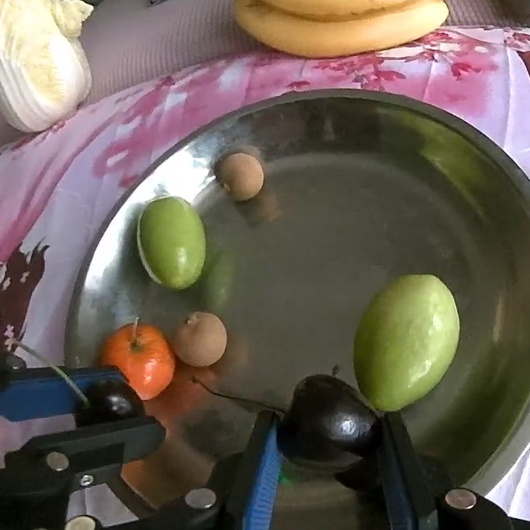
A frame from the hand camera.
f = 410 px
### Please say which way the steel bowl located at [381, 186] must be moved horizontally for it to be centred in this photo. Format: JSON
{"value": "left"}

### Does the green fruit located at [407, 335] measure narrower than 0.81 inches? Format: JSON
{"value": false}

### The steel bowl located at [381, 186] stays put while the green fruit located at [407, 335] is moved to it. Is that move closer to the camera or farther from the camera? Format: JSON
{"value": "farther"}

